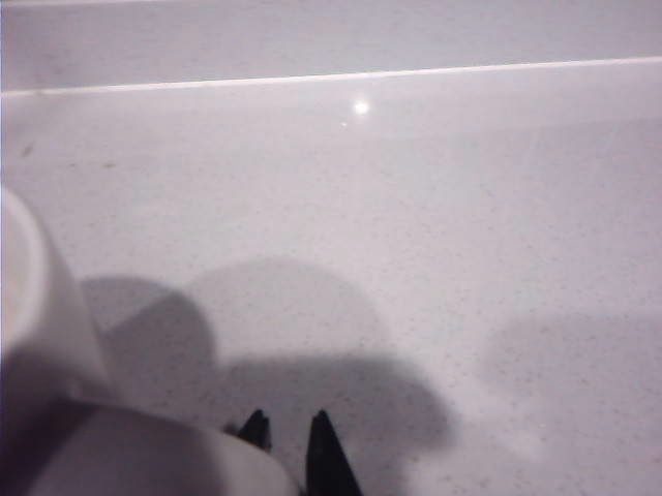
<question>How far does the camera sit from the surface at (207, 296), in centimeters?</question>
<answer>Looks like 18.4 cm.</answer>
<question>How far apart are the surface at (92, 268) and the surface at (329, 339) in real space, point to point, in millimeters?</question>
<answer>~101 mm</answer>
